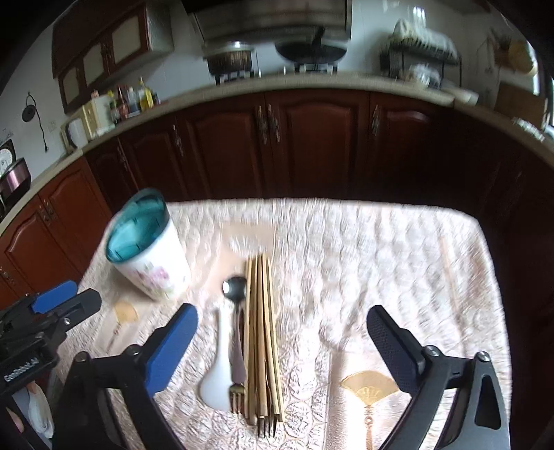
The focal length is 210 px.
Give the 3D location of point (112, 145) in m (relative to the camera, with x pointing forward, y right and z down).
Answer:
(0.781, -0.901, -0.529)

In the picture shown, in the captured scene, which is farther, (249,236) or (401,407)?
(249,236)

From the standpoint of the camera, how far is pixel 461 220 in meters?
0.29

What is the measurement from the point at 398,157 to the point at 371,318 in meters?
0.88

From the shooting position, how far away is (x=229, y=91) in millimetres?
625

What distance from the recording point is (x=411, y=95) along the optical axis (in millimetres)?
539

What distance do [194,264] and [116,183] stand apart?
1101mm

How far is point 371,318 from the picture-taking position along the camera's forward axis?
0.342 feet

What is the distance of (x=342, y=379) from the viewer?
20.3 centimetres

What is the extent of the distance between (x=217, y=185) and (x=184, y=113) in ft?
1.25

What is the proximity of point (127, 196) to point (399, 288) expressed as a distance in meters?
1.38

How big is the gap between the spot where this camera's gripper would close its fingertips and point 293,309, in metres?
0.16

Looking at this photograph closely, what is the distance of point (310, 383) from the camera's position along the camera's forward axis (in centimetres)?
20.6

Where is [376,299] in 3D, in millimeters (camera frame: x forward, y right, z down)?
(275, 136, 78)

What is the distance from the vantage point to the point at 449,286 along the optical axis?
251mm

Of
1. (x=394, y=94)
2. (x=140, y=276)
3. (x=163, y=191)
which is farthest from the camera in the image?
(x=163, y=191)

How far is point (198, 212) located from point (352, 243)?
28.5 centimetres

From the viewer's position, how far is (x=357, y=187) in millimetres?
885

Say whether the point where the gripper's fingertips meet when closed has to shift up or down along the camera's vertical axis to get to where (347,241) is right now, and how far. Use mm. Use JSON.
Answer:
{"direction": "up", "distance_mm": 41}

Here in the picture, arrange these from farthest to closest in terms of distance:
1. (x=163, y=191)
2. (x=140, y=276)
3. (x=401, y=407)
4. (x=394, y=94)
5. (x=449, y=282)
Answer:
(x=163, y=191) > (x=394, y=94) > (x=449, y=282) > (x=140, y=276) > (x=401, y=407)

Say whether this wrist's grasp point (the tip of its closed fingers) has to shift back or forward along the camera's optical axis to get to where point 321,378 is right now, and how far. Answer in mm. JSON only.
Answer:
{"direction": "forward", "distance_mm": 80}

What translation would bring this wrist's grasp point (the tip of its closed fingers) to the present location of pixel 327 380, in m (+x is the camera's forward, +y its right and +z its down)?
(0.077, 0.052, 0.121)

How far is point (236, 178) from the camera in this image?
0.93m

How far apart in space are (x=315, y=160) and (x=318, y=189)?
0.470ft

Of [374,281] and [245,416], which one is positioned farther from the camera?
[374,281]

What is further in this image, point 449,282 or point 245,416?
point 449,282

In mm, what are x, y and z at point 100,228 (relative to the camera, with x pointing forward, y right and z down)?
(1048, -1206, -103)
